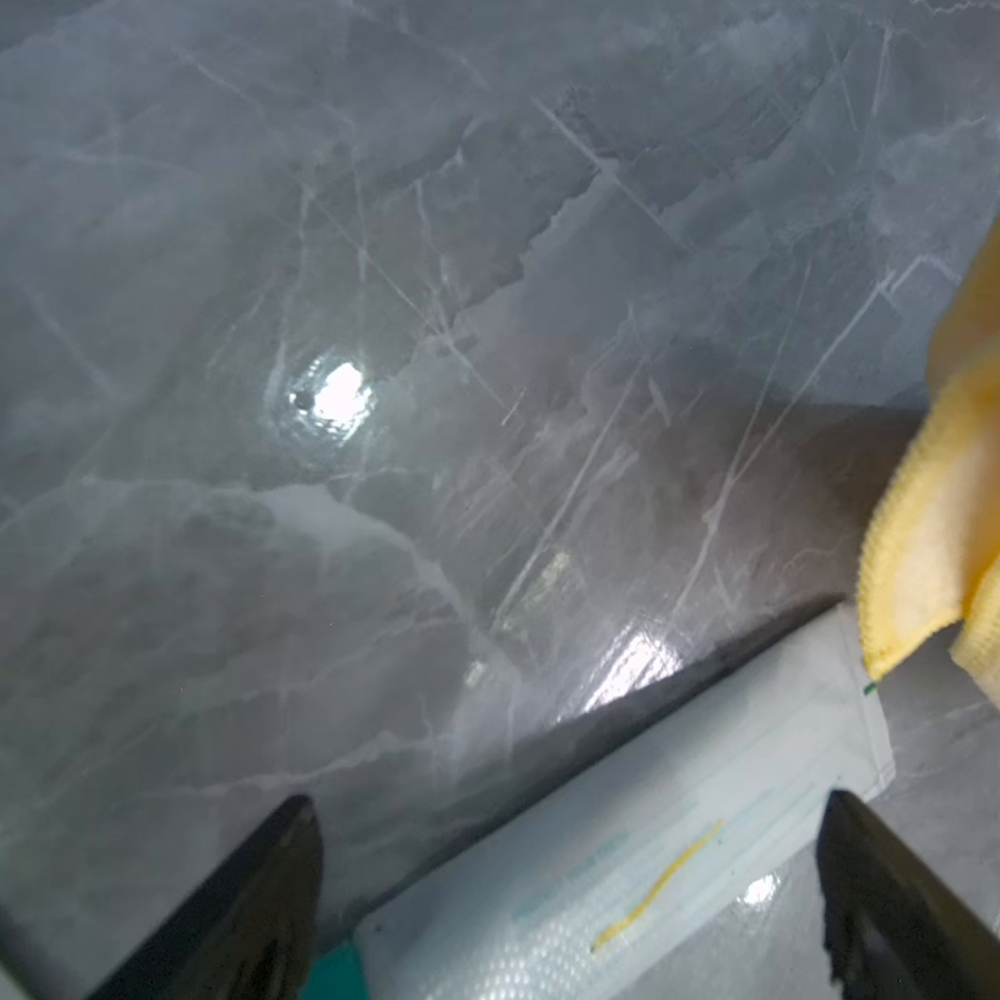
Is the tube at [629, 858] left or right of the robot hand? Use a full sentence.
In this image, the tube at [629, 858] sits on the gripper's right.
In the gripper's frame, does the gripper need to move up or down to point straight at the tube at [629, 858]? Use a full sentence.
To aim directly at the tube at [629, 858], the end effector must shift, in its own frame, down.
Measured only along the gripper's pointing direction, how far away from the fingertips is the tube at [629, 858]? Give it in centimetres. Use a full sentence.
The forward distance from the fingertips along the gripper's axis to the tube at [629, 858] is 1.8 cm.
